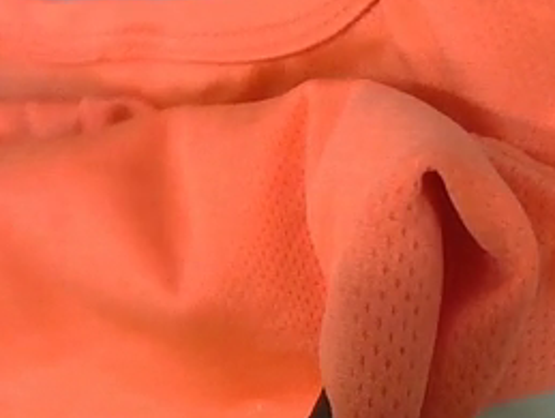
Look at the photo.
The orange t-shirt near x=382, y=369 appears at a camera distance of 0.096 meters.
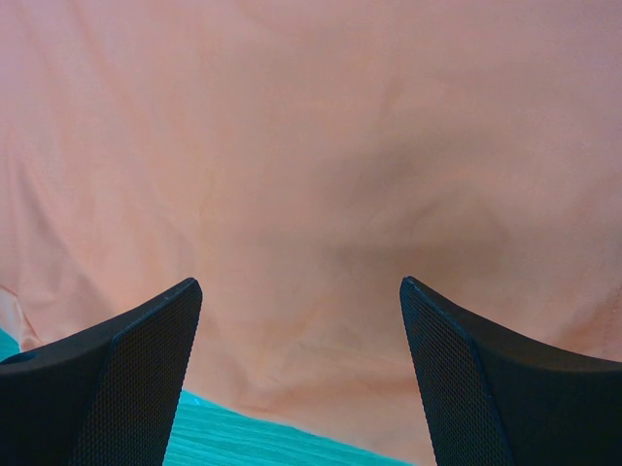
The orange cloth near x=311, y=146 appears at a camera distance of 0.211 meters.
